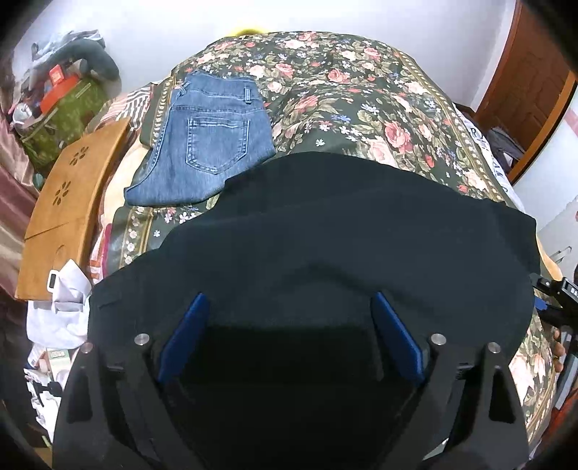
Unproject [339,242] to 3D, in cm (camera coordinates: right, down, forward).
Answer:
(2.8, 0.5, 12.6)

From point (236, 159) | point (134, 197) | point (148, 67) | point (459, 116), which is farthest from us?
point (148, 67)

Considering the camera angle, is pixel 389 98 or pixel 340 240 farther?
pixel 389 98

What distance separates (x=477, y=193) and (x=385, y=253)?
34.5cm

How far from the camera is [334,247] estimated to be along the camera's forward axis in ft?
0.403

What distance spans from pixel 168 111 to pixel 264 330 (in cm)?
43.2

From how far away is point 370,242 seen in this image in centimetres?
12.9

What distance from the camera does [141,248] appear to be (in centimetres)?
24.9

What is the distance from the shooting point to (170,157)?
32.0cm

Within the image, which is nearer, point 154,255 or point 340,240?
point 340,240

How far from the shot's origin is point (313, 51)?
47.2cm

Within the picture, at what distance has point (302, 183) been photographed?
0.586 ft

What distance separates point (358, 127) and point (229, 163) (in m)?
0.203

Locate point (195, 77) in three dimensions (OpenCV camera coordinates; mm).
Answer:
(-208, -342, 366)

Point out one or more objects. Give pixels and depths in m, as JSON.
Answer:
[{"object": "black pants", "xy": [325, 231], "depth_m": 0.131}, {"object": "floral bed", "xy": [361, 97], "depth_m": 0.289}]

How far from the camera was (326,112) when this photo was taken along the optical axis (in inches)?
9.93

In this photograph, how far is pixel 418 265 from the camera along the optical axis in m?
0.123

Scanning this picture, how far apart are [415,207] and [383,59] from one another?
548 millimetres
